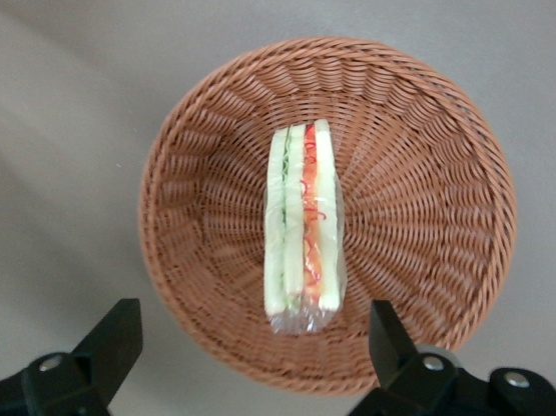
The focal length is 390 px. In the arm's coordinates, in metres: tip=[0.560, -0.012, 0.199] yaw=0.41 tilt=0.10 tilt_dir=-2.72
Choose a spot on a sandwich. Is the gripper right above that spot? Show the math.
Sandwich: pixel (305, 226)
Spot straight below the gripper: (282, 235)
Error right in the image ≈ 0.014 m
Error up in the image ≈ 0.006 m
Image right, in the arm's axes = (cos(yaw), sin(yaw)) = (cos(0.41), sin(0.41)) = (0.917, 0.399)
Image up, in the arm's axes = (-sin(yaw), cos(yaw)) = (-0.399, 0.917)
Move = error right × image right + error up × image up = 0.014 × (0.917, 0.399) + 0.006 × (-0.399, 0.917) = (0.010, 0.011) m
Goal = tip + move = (0.560, -0.012) + (0.010, 0.011) = (0.570, -0.001) m
Length of the move = √(0.010² + 0.011²) = 0.015 m
Lined up (within 0.02 m)? 0.015 < 0.02, so yes
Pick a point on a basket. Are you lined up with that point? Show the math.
Basket: pixel (445, 186)
Spot straight below the gripper: (282, 235)
Error right in the image ≈ 0.130 m
Error up in the image ≈ 0.018 m
Image right, in the arm's axes = (cos(yaw), sin(yaw)) = (cos(0.41), sin(0.41)) = (0.917, 0.399)
Image up, in the arm's axes = (-sin(yaw), cos(yaw)) = (-0.399, 0.917)
Move = error right × image right + error up × image up = 0.130 × (0.917, 0.399) + 0.018 × (-0.399, 0.917) = (0.112, 0.068) m
Goal = tip + move = (0.560, -0.012) + (0.112, 0.068) = (0.672, 0.056) m
Length of the move = √(0.112² + 0.068²) = 0.131 m
Lined up (within 0.02 m)? 0.131 ≥ 0.02, so no
